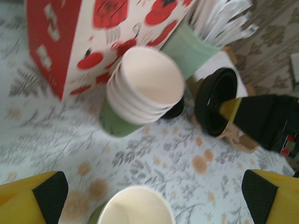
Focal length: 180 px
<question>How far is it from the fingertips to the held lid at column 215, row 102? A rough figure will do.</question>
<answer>Around 21 centimeters</answer>
